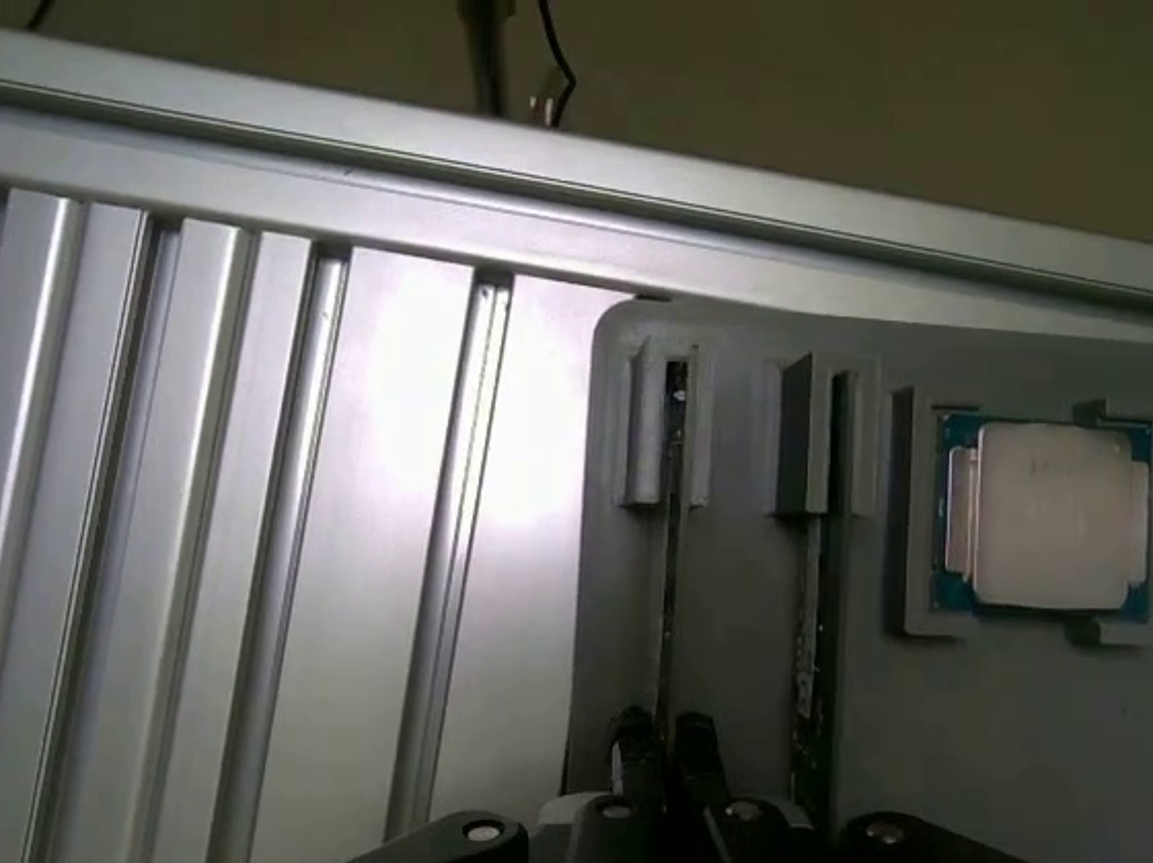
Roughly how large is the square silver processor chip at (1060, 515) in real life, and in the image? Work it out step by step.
Physical size ≈ 4.2 cm
Edge pixels: (1055, 609), (1066, 426)
Size in pixels = √((1066 - 1055)² + (609 - 426)²) = 183 px
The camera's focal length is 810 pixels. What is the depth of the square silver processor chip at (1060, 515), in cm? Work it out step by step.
Depth = focal length · physical size / size in pixels = 810 · 4.2 / 183 = 18.6 cm
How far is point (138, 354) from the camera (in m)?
0.189
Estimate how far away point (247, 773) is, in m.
0.187
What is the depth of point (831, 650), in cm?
17.3
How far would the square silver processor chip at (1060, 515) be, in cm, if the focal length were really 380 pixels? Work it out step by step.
Depth = focal length · physical size / size in pixels = 380 · 4.2 / 183 = 8.7 cm
